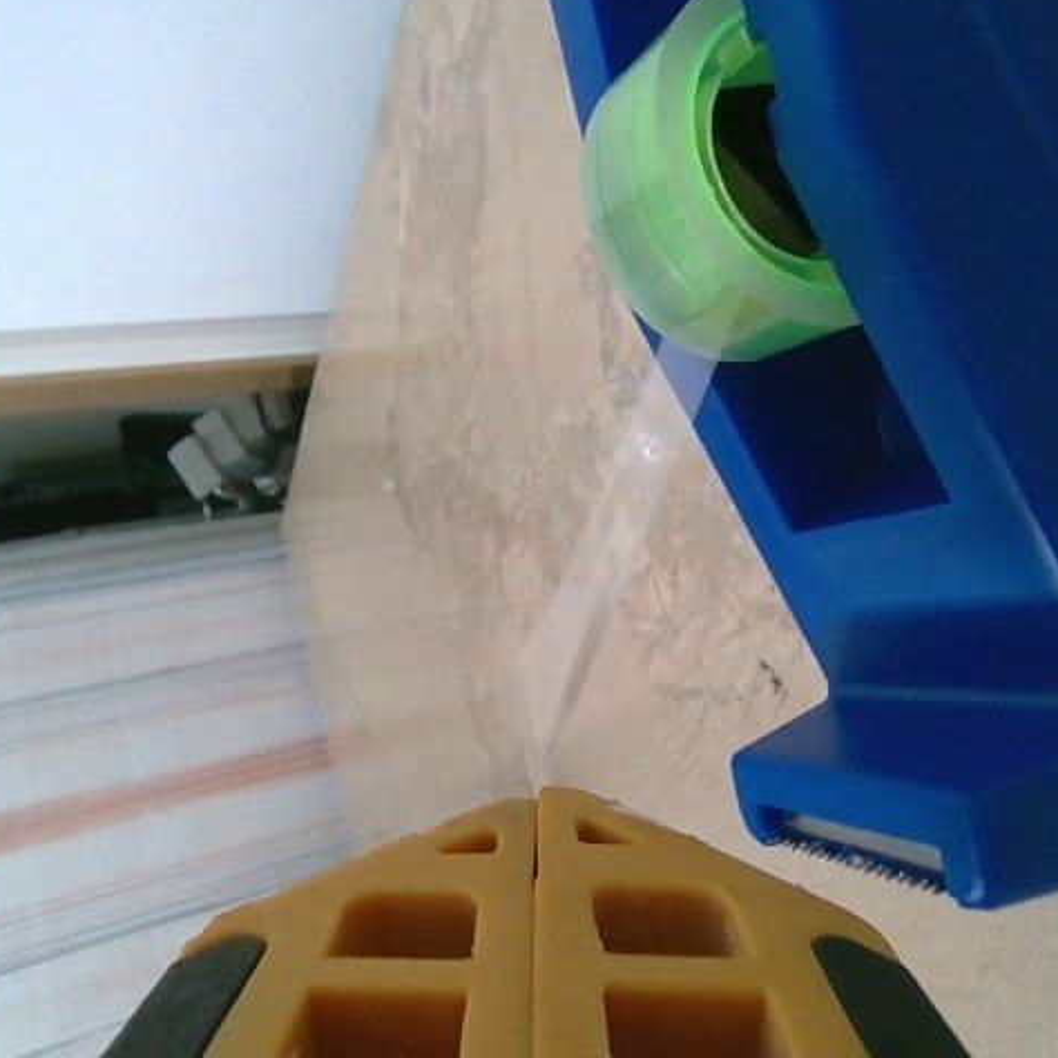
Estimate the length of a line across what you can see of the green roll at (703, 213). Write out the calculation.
Physical size ~ 4.0 cm
Edge pixels: (648, 46), (753, 360)
Size in pixels = sqrt((753 - 648)**2 + (360 - 46)**2) = 331 px
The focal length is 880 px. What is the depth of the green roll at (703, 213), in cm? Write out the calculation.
Depth = focal length * physical size / size in pixels = 880 * 4.0 / 331 = 10.6 cm
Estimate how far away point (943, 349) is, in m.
0.10
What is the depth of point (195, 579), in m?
0.95
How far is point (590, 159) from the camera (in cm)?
11.1
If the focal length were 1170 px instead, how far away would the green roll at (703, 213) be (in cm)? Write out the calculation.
Depth = focal length * physical size / size in pixels = 1170 * 4.0 / 331 = 14.1 cm
